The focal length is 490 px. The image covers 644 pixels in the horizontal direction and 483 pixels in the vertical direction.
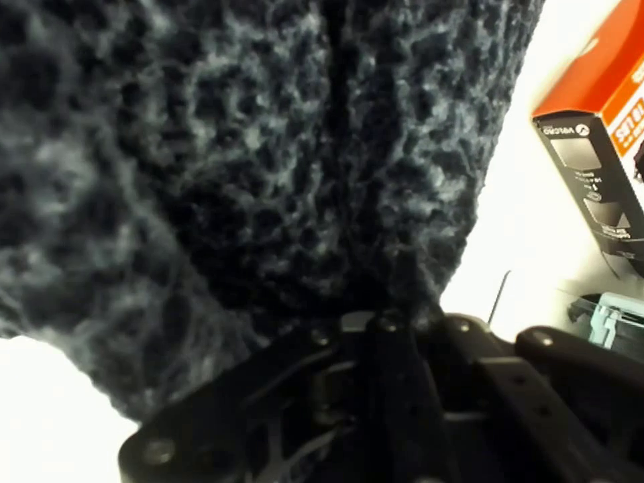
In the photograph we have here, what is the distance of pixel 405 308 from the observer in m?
0.135

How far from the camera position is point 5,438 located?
0.246m

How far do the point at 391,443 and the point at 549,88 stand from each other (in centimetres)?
38.7

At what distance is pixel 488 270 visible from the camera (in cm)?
40.3

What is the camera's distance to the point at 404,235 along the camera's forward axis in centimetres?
12.9

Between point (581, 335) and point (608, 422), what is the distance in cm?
39.1

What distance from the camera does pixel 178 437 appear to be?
0.288 ft

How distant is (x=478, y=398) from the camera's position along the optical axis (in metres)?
0.102

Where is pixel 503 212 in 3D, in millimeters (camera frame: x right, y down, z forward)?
(144, -23, 397)

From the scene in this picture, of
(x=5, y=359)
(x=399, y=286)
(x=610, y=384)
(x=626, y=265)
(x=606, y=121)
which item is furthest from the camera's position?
(x=626, y=265)

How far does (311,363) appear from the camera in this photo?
0.111 metres

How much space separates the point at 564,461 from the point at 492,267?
13.53 inches

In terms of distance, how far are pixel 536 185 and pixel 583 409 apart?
33.0 cm

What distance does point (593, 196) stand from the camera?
0.407m

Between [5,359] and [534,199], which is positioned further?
[534,199]

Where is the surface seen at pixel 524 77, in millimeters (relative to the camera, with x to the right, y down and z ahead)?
(152, -124, 379)

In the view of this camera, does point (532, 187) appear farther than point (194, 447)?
Yes

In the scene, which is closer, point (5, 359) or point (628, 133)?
point (5, 359)

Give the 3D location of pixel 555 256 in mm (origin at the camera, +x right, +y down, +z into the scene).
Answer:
(204, 13, 441)

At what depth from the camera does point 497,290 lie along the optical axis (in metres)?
0.413

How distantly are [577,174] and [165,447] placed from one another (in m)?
0.399

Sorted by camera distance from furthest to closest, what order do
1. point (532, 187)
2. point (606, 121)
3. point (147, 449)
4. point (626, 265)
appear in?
point (626, 265) → point (532, 187) → point (606, 121) → point (147, 449)
